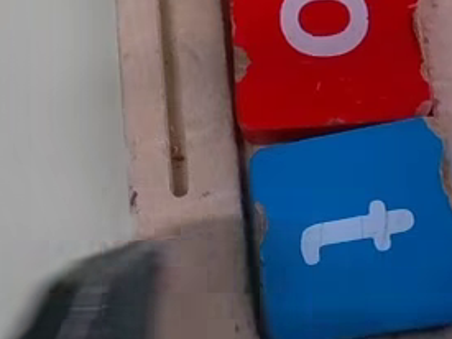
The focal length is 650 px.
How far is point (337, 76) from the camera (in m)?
0.103
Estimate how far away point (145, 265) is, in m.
0.096
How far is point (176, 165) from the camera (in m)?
0.109
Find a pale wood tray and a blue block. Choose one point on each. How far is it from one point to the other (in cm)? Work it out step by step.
Pale wood tray: pixel (186, 196), depth ≈ 10.7 cm
Blue block: pixel (362, 250), depth ≈ 9.7 cm
Gap in the image plane ≈ 2.9 cm
Depth gap = 10.7 − 9.7 = 1.0 cm
Distance = √(gap in the image plane² + depth gap²) = √(2.9² + 1.0²) = 3.1 cm
